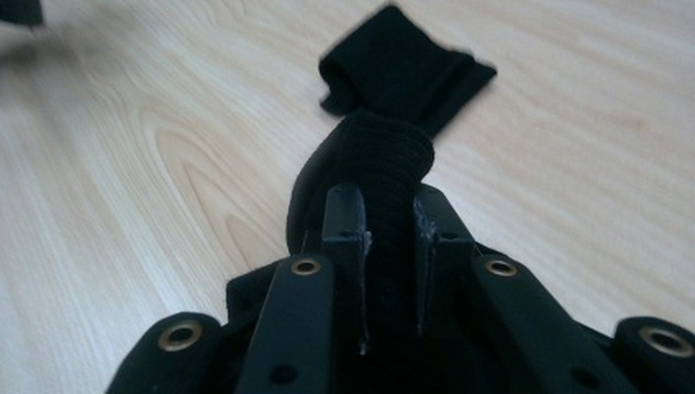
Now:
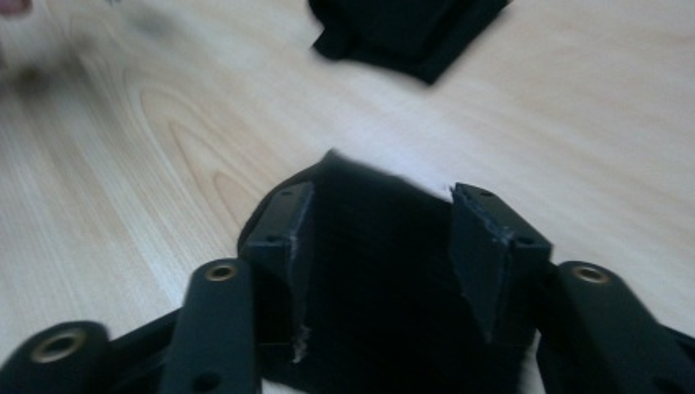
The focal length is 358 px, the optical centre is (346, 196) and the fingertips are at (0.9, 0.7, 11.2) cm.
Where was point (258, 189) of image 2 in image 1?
[268, 235]
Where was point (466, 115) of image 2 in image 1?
[455, 177]
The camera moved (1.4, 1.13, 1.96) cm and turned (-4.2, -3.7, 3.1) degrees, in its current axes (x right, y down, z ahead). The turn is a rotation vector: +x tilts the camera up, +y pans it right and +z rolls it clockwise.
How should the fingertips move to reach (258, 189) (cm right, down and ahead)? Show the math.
Match in image 1: (268, 235)
Lens distortion: small
With the camera's turn undone = (268, 235) rotated by (4.2, 3.7, -3.1) degrees = (294, 212)
Parallax in x = 294 − 258 = 36 px
Pixels from centre = 294 − 346 = -52 px
Depth = (focal length × move right − pixels from centre × move ahead) ÷ parallax = (358 × 1.4 − (-52) × 1.96) ÷ 36 = (501.2 − (-101.92)) ÷ 36 = 603.12 ÷ 36 = 16.8 cm
Right of the camera = (x − centre x) × depth ÷ focal length = (258 − 346) × 16.8 ÷ 358 = -4.1 cm
Down from the camera = (y − centre y) × depth ÷ focal length = (189 − 196) × 16.8 ÷ 358 = -0.3 cm
Offset = (right, down, depth) − fingertips = (-4.1, -0.3, 16.8) − (0.9, 0.7, 11.2) = (-5.0, -1.0, 5.6) cm
Between the fingers? no
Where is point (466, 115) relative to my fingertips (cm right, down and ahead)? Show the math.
Match in image 1: (455, 177)
Lens distortion: small
With the camera's turn undone = (455, 177) rotated by (4.2, 3.7, -3.1) degrees = (480, 143)
Parallax in y = 143 − 115 = 28 px
Pixels from centre = 143 − 196 = -53 px
Depth = (focal length × move down − pixels from centre × move ahead) ÷ parallax = (358 × 1.13 − (-53) × 1.96) ÷ 28 = (404.54 − (-103.88)) ÷ 28 = 508.42 ÷ 28 = 18.2 cm
Right of the camera = (x − centre x) × depth ÷ focal length = (466 − 346) × 18.2 ÷ 358 = 6.1 cm
Down from the camera = (y − centre y) × depth ÷ focal length = (115 − 196) × 18.2 ÷ 358 = -4.1 cm
Offset = (right, down, depth) − fingertips = (6.1, -4.1, 18.2) − (0.9, 0.7, 11.2) = (5.2, -4.8, 7.0) cm
Between the fingers? no
